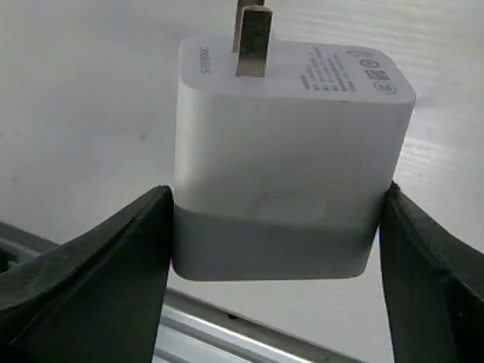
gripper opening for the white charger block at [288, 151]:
0.051 meters
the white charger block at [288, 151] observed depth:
0.122 meters
